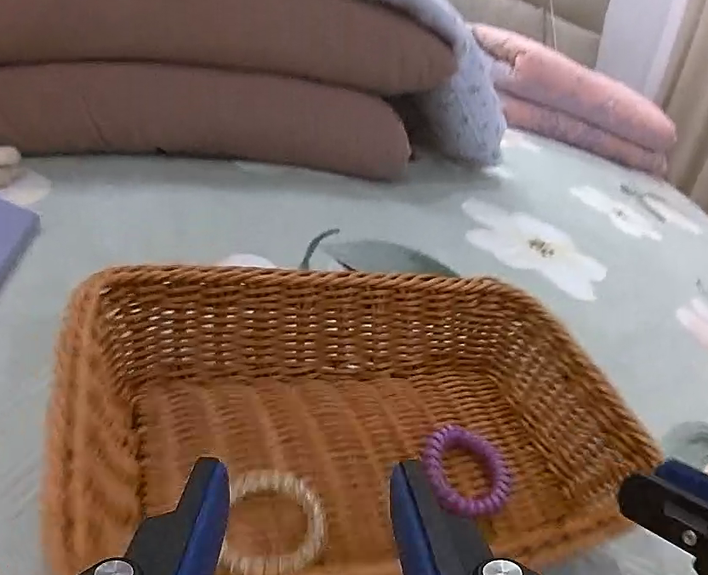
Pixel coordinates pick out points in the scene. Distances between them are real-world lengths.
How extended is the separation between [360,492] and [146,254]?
25.6cm

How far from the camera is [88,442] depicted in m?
0.173

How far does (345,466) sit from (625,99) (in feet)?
4.596

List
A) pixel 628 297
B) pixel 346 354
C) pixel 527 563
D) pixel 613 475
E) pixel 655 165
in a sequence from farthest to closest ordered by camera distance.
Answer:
1. pixel 655 165
2. pixel 628 297
3. pixel 346 354
4. pixel 613 475
5. pixel 527 563

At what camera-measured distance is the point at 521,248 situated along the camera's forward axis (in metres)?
0.582

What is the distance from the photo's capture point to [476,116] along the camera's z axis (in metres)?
0.693

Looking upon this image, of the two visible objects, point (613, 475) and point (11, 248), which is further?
point (11, 248)

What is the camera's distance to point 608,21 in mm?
1842

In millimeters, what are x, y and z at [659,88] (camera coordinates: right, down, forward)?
(1390, -924, 1973)

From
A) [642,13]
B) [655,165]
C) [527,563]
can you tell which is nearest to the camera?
[527,563]

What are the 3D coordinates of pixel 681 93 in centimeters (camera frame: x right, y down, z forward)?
(141.6, -86.5, 184.1)

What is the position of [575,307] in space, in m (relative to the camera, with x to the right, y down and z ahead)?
(0.225, 0.017, 0.501)

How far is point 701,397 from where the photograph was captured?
42.9 cm

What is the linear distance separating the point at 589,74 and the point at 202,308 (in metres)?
1.330

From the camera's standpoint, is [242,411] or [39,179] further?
[39,179]

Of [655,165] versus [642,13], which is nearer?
[655,165]

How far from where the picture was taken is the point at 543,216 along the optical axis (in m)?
0.707

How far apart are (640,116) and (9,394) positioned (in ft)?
4.986

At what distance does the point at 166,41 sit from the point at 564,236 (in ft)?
1.780

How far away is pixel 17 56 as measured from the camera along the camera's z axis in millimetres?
430

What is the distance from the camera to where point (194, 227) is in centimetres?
43.8

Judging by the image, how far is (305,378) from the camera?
0.301 meters

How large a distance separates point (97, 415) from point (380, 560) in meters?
0.139
